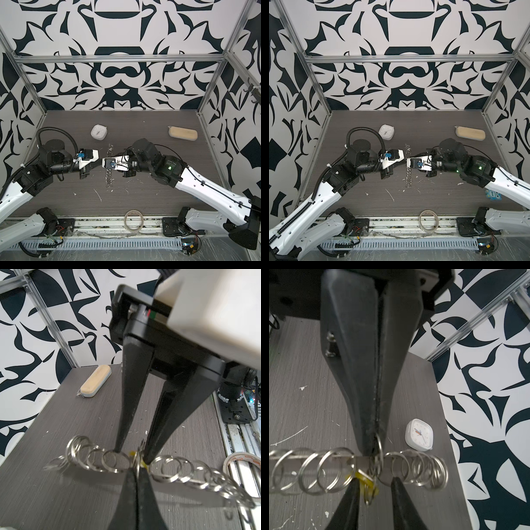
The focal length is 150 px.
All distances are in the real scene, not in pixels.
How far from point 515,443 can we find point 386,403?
25.15 inches

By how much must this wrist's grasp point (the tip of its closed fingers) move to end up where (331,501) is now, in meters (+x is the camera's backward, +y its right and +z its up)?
(-0.206, -0.134, -0.159)

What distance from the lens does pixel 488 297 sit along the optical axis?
26.52 inches

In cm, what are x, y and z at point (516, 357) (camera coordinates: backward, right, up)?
(-61.5, 42.0, 14.7)

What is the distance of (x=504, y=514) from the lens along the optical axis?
53.8 centimetres

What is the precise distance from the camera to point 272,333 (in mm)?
350

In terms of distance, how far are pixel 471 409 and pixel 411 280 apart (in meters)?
0.69

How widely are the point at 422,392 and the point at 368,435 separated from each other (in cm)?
63.1

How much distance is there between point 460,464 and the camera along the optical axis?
2.198 ft

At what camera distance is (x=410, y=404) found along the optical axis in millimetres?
608

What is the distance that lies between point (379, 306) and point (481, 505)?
28.57 inches

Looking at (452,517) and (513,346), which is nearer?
(452,517)

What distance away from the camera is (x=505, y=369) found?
63.0 cm

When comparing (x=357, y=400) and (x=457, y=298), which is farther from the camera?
(x=457, y=298)

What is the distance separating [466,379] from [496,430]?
0.24 metres

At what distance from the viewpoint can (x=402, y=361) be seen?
0.249 ft

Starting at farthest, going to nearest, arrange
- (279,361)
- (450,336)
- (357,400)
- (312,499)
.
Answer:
(450,336) → (279,361) → (312,499) → (357,400)

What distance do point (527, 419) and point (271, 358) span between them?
0.79m

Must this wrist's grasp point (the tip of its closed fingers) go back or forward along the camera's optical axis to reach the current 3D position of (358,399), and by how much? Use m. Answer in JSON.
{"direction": "back", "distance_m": 0.023}

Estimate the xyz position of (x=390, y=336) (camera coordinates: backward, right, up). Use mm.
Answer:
(-69, -5, 28)

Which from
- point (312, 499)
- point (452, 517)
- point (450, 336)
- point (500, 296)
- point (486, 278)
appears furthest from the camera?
point (450, 336)

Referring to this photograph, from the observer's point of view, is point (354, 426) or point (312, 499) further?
point (312, 499)

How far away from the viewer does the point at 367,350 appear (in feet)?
0.21

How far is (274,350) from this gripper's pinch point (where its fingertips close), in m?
0.43

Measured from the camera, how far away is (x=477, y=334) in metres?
0.74

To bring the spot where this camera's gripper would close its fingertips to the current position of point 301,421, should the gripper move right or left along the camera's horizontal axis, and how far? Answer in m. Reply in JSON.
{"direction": "left", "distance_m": 0.220}

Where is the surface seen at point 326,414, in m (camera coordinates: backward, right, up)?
(-0.364, -0.197, -0.038)
